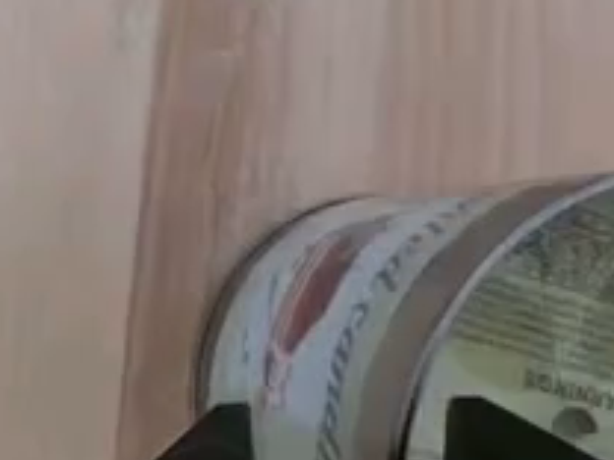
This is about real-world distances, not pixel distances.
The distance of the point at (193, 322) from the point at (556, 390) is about 3 inches.
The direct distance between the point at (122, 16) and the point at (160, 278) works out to 2 inches.
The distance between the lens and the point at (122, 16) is 7 inches.
